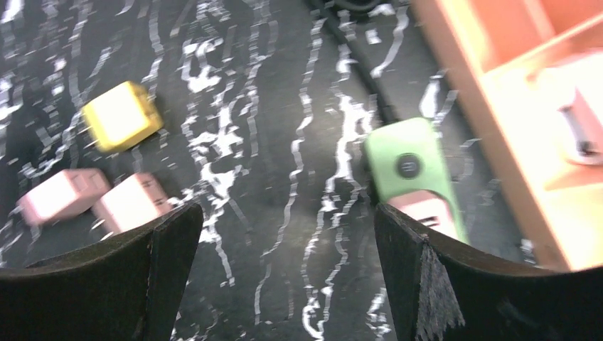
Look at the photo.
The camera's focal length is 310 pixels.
To bring the green socket strip at column 402, row 150 horizontally closer to the yellow-ended block at column 122, row 118, is moving it rightward in the image the wrong way?
A. no B. yes
B
Would the green socket strip at column 402, row 150 mostly fit inside a crop of the image's left half?
A. yes B. no
B
A stop to keep the yellow-ended block at column 122, row 118 from being shoved away by the gripper should go on which side of the yellow-ended block at column 122, row 118, left or right, in the camera's view?
A. left B. right
A
